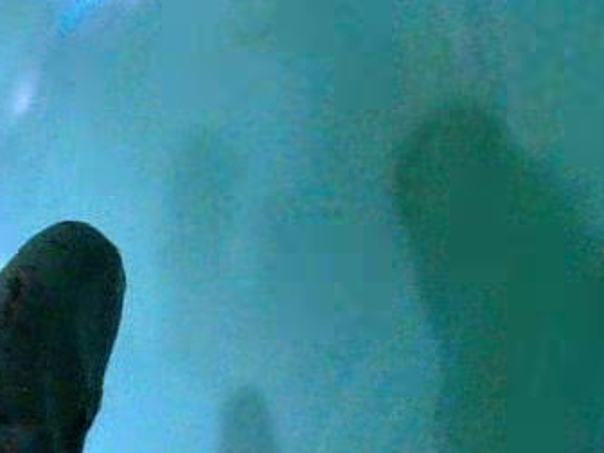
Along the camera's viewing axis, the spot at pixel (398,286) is 11 cm out.
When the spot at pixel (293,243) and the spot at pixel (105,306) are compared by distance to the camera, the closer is the spot at pixel (105,306).
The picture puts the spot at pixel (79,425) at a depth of 8 cm.
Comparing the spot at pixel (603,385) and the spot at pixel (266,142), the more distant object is the spot at pixel (266,142).
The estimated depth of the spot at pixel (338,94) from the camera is 13 cm.
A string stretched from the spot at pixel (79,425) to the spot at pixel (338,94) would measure 7 cm.
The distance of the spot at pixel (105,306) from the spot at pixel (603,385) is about 6 cm.
